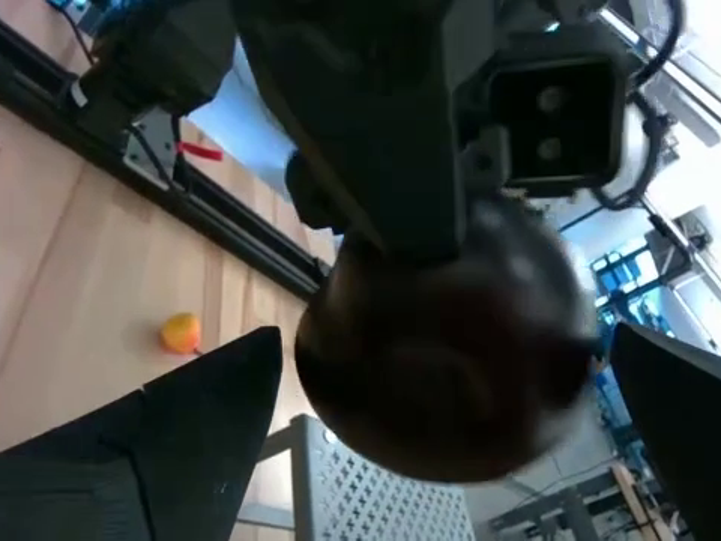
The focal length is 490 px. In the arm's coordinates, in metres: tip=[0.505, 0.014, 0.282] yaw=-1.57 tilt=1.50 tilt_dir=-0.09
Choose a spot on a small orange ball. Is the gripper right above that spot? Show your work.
Small orange ball: pixel (181, 332)
Where the gripper would land: below the picture
Error right in the picture ≈ 0.011 m
Error up in the picture ≈ 0.252 m
Picture right, in the arm's axes = (cos(yaw), sin(yaw)) = (cos(-1.57), sin(-1.57)) = (0.001, -1.000)
Picture up, in the arm's axes = (-sin(yaw), cos(yaw)) = (1.000, 0.001)
Move = error right × picture right + error up × picture up = 0.011 × (0.001, -1.000) + 0.252 × (1.000, 0.001) = (0.252, -0.011) m
Target = tip + move = (0.505, 0.014) + (0.252, -0.011) = (0.757, 0.003) m
Length of the move = √(0.252² + (-0.011)²) = 0.252 m
Lined up (within 0.02 m)? 0.252 ≥ 0.02, so no
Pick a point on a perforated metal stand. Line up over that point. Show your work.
Perforated metal stand: pixel (358, 502)
Where the gripper would land: below the picture
Error right in the picture ≈ 0.140 m
Error up in the picture ≈ 0.120 m
Picture right, in the arm's axes = (cos(yaw), sin(yaw)) = (cos(-1.57), sin(-1.57)) = (0.001, -1.000)
Picture up, in the arm's axes = (-sin(yaw), cos(yaw)) = (1.000, 0.001)
Move = error right × picture right + error up × picture up = 0.140 × (0.001, -1.000) + 0.120 × (1.000, 0.001) = (0.120, -0.140) m
Target = tip + move = (0.505, 0.014) + (0.120, -0.140) = (0.625, -0.126) m
Length of the move = √(0.120² + (-0.140)²) = 0.184 m
Lined up already (within 0.02 m)? 0.184 ≥ 0.02, so no
